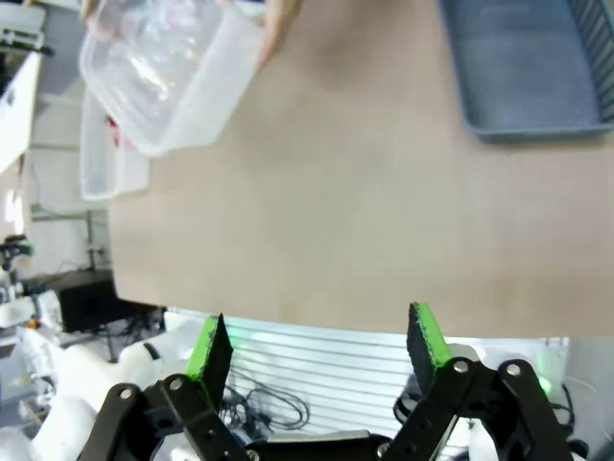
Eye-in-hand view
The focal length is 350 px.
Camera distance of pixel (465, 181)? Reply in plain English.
I'd estimate 15.5 in.
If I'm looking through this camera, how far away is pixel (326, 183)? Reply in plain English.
I'd say 18.6 in.
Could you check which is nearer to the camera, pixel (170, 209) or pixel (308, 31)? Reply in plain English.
Pixel (308, 31) is closer.
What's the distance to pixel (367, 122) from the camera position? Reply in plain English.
17.3 in.
